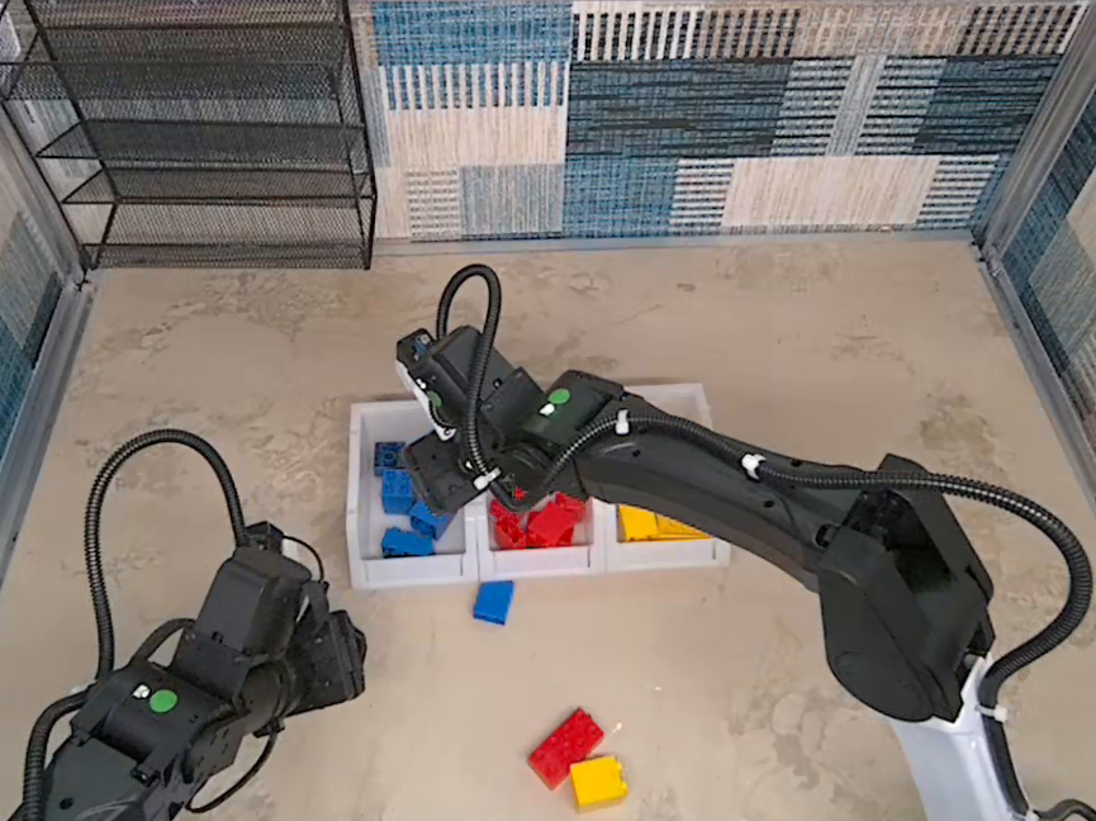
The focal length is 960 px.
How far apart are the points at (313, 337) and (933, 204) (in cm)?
80.3
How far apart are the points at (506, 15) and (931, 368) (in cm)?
62.8
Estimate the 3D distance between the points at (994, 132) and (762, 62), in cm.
31.3
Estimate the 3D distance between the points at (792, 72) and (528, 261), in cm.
37.9
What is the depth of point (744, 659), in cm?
88.8
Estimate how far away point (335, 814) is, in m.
0.815
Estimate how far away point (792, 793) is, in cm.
82.1
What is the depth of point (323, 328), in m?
1.160
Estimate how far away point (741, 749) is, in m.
0.841
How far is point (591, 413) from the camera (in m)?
0.648
